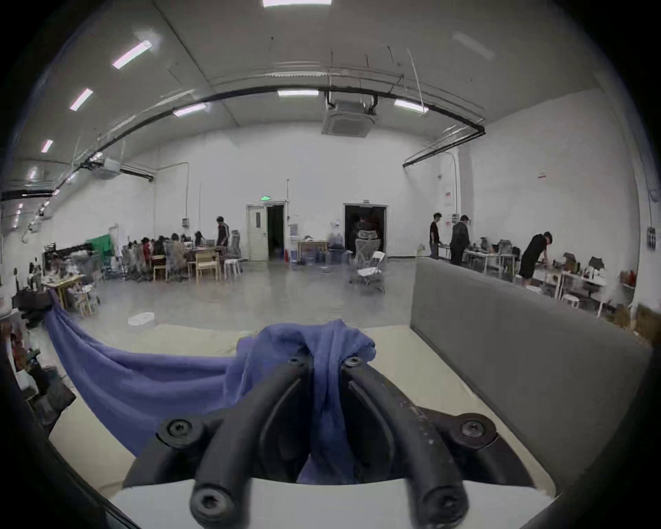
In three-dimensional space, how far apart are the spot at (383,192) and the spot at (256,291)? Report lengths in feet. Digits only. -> 18.9
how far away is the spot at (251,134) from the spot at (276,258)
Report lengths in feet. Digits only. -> 16.1
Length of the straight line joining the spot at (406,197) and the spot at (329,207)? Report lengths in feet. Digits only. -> 10.1
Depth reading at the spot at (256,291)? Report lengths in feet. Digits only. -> 12.0
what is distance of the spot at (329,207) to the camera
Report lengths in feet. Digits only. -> 22.3
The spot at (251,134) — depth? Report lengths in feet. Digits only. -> 19.3
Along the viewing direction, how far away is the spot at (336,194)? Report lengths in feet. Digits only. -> 22.1
